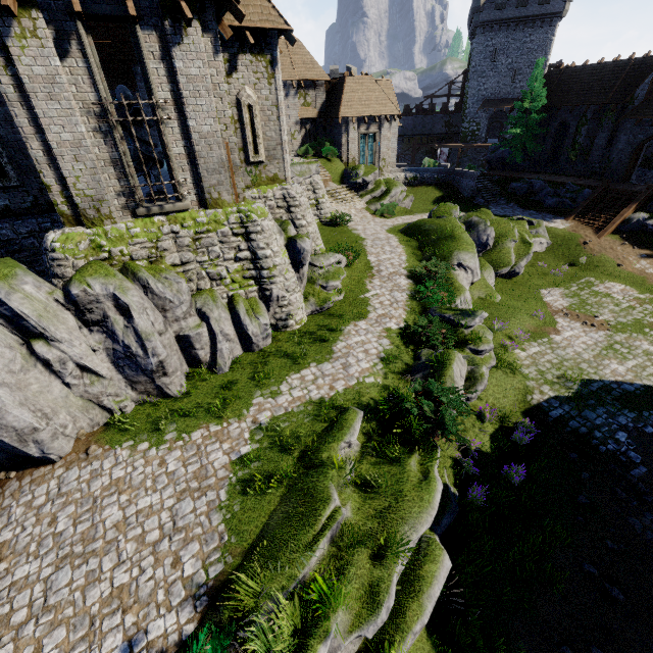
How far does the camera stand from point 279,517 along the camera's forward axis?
25.0ft

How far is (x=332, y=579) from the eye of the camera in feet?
20.8

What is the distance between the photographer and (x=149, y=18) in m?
9.16

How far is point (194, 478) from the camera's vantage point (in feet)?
28.9

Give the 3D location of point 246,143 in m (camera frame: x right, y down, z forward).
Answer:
(-3.51, -8.02, 14.30)

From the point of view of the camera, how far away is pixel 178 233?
38.0 ft

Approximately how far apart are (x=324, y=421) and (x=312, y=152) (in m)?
28.8

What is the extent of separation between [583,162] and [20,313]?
145 feet

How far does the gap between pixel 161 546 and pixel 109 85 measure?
129 ft

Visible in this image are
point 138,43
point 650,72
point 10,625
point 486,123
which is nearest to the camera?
point 10,625

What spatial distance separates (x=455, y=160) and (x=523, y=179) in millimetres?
23409

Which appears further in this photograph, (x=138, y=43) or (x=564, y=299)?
(x=564, y=299)

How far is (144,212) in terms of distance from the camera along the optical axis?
36.4 ft

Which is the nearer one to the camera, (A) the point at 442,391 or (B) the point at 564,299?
(A) the point at 442,391

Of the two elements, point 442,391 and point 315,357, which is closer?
point 442,391

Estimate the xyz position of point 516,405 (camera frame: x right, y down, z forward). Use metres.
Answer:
(7.70, 3.20, 13.22)

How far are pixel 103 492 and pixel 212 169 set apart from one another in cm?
1050

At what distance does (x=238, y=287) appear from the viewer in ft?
42.7

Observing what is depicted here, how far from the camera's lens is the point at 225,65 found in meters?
12.8

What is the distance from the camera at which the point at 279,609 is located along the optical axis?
20.4ft

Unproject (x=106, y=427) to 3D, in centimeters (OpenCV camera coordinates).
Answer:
(-696, 318, 1033)

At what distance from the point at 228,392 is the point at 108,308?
178 inches

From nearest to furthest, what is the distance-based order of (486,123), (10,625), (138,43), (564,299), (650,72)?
(10,625) < (138,43) < (564,299) < (650,72) < (486,123)
